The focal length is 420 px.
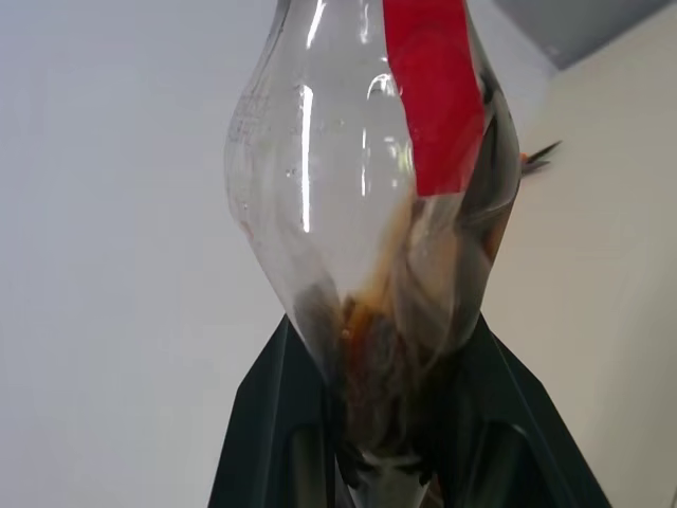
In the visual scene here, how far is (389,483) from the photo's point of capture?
0.071 meters

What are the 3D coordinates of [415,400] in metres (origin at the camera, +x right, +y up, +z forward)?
(0.012, -0.023, 0.065)

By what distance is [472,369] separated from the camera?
0.067 meters

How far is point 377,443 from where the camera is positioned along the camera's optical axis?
0.067m

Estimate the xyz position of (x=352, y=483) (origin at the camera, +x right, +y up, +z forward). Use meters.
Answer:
(0.003, -0.039, 0.072)

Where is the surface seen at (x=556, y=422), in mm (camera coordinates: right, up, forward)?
(34, -25, 63)

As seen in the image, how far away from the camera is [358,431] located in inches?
2.58

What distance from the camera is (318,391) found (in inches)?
2.44

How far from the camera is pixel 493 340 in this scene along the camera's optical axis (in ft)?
0.235

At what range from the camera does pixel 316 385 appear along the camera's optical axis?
63 millimetres

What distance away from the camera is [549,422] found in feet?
0.207

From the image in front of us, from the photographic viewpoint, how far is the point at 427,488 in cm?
7.6
